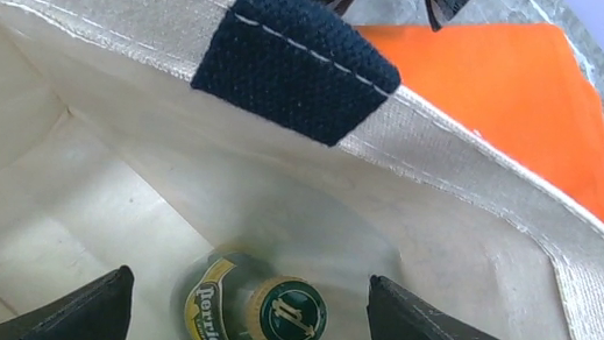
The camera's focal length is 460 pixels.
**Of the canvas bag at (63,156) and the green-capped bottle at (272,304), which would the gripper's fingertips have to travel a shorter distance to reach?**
The green-capped bottle

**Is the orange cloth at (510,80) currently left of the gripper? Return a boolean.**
False

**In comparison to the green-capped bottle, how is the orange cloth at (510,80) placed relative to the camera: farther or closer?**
Farther

